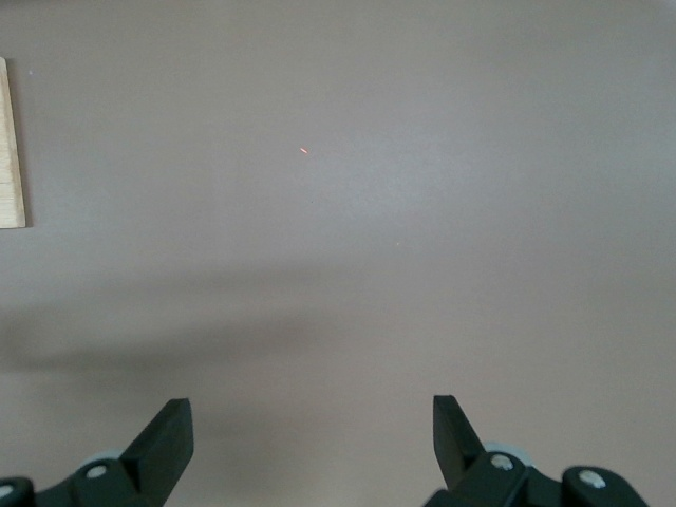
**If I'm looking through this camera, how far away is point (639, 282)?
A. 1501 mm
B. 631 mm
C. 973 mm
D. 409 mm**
B. 631 mm

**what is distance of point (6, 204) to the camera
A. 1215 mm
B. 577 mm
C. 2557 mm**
B. 577 mm

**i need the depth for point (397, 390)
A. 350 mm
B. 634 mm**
B. 634 mm

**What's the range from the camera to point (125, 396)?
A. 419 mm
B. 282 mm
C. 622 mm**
C. 622 mm

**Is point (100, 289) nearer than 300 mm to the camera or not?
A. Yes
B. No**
B. No

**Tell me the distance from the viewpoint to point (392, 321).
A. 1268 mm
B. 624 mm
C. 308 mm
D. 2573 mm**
B. 624 mm

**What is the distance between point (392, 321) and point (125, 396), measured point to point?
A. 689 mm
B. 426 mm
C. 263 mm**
B. 426 mm

